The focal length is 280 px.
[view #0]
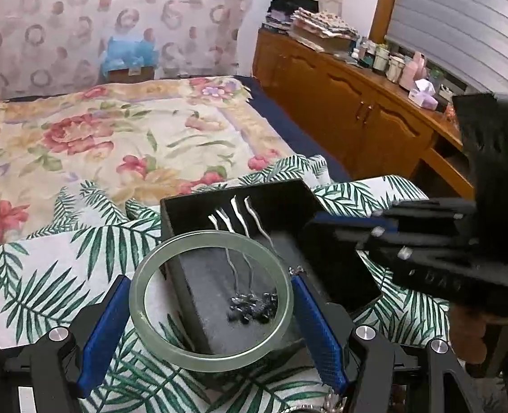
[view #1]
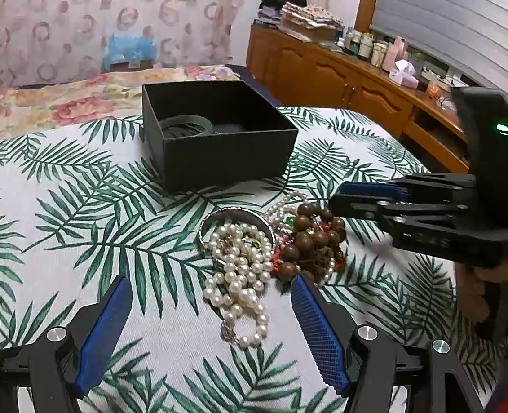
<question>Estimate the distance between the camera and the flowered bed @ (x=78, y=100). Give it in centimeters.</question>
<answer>93.2 cm</answer>
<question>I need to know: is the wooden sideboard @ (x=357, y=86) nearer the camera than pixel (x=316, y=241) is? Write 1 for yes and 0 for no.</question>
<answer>0</answer>
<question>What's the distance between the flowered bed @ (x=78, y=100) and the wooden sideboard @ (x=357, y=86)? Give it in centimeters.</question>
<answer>137.0 cm</answer>
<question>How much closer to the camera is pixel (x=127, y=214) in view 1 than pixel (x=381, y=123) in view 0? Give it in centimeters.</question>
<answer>102.7 cm</answer>
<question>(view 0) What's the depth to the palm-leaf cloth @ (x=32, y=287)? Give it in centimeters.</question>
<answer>16.5 cm</answer>
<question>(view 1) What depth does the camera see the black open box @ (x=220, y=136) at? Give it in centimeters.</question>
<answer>21.7 cm</answer>
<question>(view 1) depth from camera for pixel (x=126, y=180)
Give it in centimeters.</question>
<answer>23.8 cm</answer>
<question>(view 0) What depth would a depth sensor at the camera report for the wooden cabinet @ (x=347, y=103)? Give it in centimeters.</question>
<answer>139.0 cm</answer>
